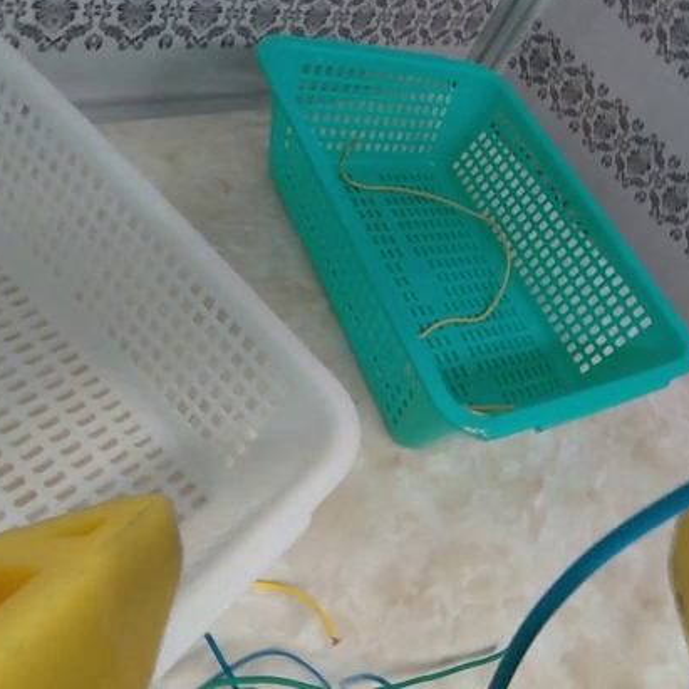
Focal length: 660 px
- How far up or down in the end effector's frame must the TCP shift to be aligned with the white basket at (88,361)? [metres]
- 0.134 m down
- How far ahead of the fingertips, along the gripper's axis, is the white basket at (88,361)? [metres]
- About 0.258 m
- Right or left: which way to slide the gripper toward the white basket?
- Left
